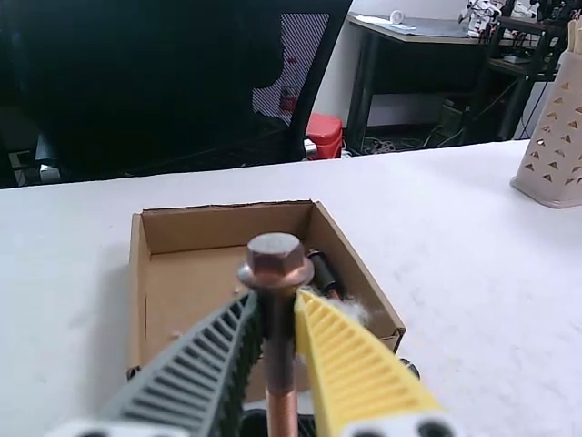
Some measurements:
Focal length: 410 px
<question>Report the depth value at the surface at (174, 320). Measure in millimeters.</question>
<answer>290 mm.</answer>
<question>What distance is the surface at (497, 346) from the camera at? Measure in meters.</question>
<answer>0.289 m.</answer>
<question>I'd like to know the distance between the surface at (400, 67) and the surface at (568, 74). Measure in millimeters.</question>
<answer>1703 mm.</answer>
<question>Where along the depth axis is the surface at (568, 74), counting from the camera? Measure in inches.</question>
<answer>17.6 in.</answer>
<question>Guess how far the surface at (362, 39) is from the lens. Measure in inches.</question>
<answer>79.0 in.</answer>
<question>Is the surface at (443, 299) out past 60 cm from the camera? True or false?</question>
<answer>False.</answer>
